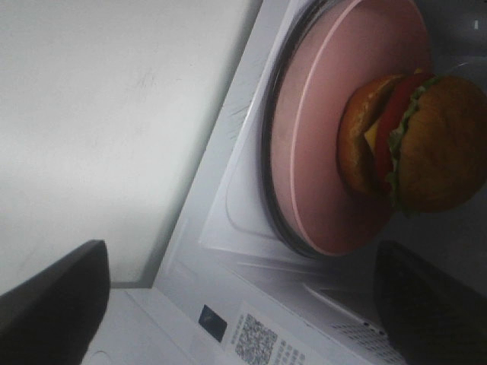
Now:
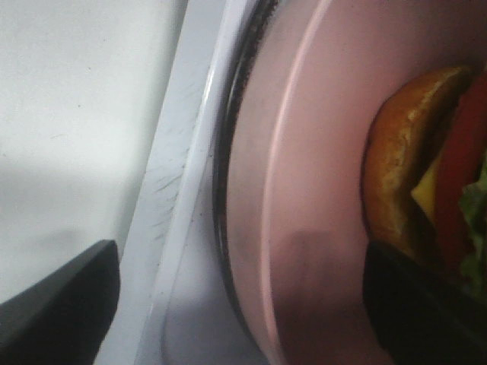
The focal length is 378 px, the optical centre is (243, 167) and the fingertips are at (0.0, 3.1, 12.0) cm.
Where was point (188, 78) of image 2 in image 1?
[255, 57]
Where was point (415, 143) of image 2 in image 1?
[370, 111]
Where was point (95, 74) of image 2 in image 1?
[202, 47]
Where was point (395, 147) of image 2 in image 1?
[359, 112]
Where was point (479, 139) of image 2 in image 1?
[401, 107]
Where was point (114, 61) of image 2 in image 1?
[212, 39]
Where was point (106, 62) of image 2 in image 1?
[208, 42]
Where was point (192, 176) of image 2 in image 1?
[255, 106]
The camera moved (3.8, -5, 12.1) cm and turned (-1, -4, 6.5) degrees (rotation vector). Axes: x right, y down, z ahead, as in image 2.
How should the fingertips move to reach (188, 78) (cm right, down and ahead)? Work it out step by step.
In image 1: (255, 57)
Lens distortion: small
Without the rotation = (255, 57) rotated by (1, 4, -6.5) degrees = (269, 47)
Parallax in x = 269 − 188 = 81 px
Pixels from centre = 269 − 243 = 26 px
Depth = (focal length × move right − pixels from centre × move ahead) ÷ parallax = (378 × 3.8 − 26 × 12.1) ÷ 81 = (1436.4 − 314.6) ÷ 81 = 1121.8 ÷ 81 = 13.8 cm
Right of the camera = (x − centre x) × depth ÷ focal length = (188 − 243) × 13.8 ÷ 378 = -2.0 cm
Down from the camera = (y − centre y) × depth ÷ focal length = (78 − 167) × 13.8 ÷ 378 = -3.2 cm
Offset = (right, down, depth) − fingertips = (-2.0, -3.2, 13.8) − (0.0, 3.1, 12.0) = (-2.0, -6.3, 1.8) cm
Between the fingers? no
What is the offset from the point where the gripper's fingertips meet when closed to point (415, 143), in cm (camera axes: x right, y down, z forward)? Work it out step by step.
In image 1: (370, 111)
Lens distortion: small
Without the rotation = (370, 111) rotated by (1, 4, -6.5) degrees = (393, 87)
Parallax in y = 87 − 143 = -56 px
Pixels from centre = 87 − 167 = -80 px
Depth = (focal length × move down − pixels from centre × move ahead) ÷ parallax = (378 × (-5) − (-80) × 12.1) ÷ (-56) = (-1890 − (-968)) ÷ (-56) = -922 ÷ (-56) = 16.5 cm
Right of the camera = (x − centre x) × depth ÷ focal length = (415 − 243) × 16.5 ÷ 378 = 7.5 cm
Down from the camera = (y − centre y) × depth ÷ focal length = (143 − 167) × 16.5 ÷ 378 = -1.0 cm
Offset = (right, down, depth) − fingertips = (7.5, -1.0, 16.5) − (0.0, 3.1, 12.0) = (7.5, -4.1, 4.5) cm
Between the fingers? no
